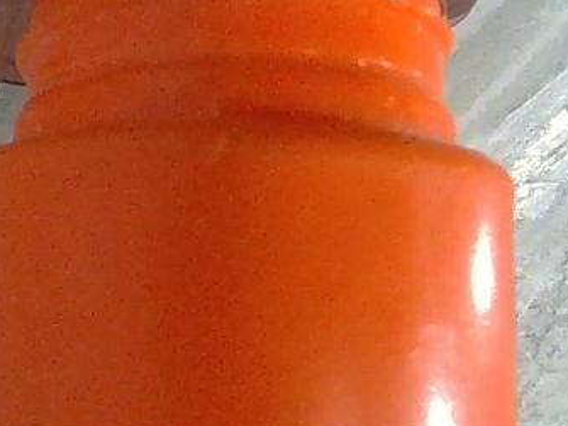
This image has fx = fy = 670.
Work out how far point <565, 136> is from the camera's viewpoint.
112 mm
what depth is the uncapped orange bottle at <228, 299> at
46 mm
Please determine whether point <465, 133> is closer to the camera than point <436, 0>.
nope
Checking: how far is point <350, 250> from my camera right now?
49 mm
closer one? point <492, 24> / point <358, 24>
point <358, 24>
